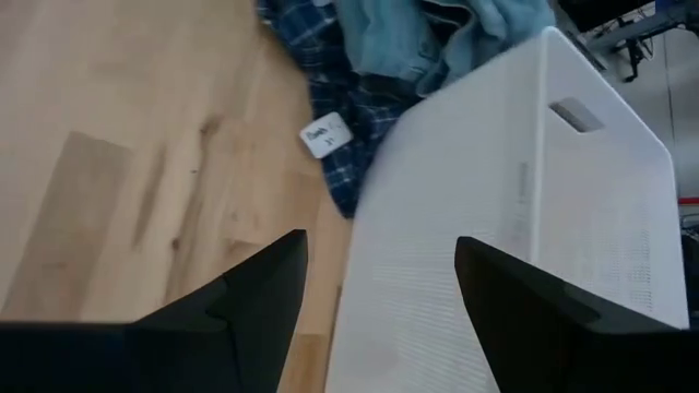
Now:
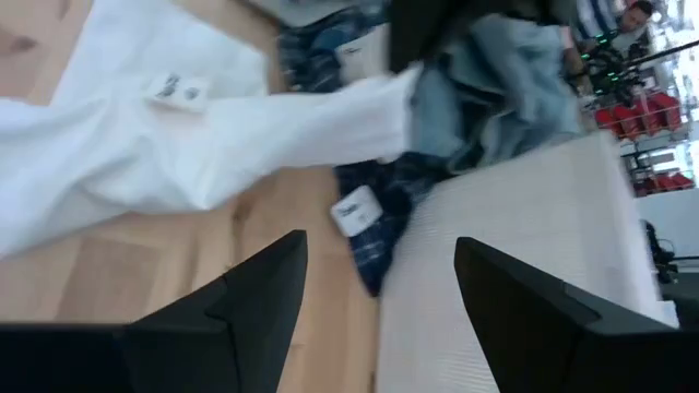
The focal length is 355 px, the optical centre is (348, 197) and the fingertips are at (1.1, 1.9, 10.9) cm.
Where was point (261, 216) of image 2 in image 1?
[229, 133]
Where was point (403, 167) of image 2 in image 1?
[371, 92]
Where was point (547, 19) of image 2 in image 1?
out of view
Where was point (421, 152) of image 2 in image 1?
[386, 76]
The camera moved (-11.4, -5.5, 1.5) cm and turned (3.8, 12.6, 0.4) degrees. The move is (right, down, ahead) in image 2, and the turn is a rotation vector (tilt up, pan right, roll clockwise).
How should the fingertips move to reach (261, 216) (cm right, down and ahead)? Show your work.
In image 1: (229, 133)
Lens distortion: small
Corrected for the turn = (229, 133) rotated by (-3.8, -12.6, -0.4) degrees = (135, 153)
Parallax in x = 135 - 261 = -126 px
Pixels from centre = 135 - 348 = -213 px
Depth = (focal length · move right - pixels from centre · move ahead) / parallax = (355 · (-11.4) - (-213) · 1.5) / (-126) = (-4047 - (-319.5)) / (-126) = -3727.5 / (-126) = 29.6 cm
Right of the camera = (x - centre x) · depth / focal length = (261 - 348) · 29.6 / 355 = -7.3 cm
Down from the camera = (y - centre y) · depth / focal length = (216 - 197) · 29.6 / 355 = 1.6 cm
Offset = (right, down, depth) - fingertips = (-7.3, 1.6, 29.6) - (1.1, 1.9, 10.9) = (-8.4, -0.3, 18.7) cm
Between the fingers? no
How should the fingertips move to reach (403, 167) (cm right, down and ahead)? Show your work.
In image 1: (371, 92)
Lens distortion: small
Corrected for the turn = (371, 92) rotated by (-3.8, -12.6, -0.4) degrees = (292, 116)
Parallax in x = 292 - 403 = -111 px
Pixels from centre = 292 - 348 = -56 px
Depth = (focal length · move right - pixels from centre · move ahead) / parallax = (355 · (-11.4) - (-56) · 1.5) / (-111) = (-4047 - (-84)) / (-111) = -3963 / (-111) = 35.7 cm
Right of the camera = (x - centre x) · depth / focal length = (403 - 348) · 35.7 / 355 = 5.5 cm
Down from the camera = (y - centre y) · depth / focal length = (167 - 197) · 35.7 / 355 = -3.0 cm
Offset = (right, down, depth) - fingertips = (5.5, -3.0, 35.7) - (1.1, 1.9, 10.9) = (4.4, -4.9, 24.8) cm
Between the fingers? no
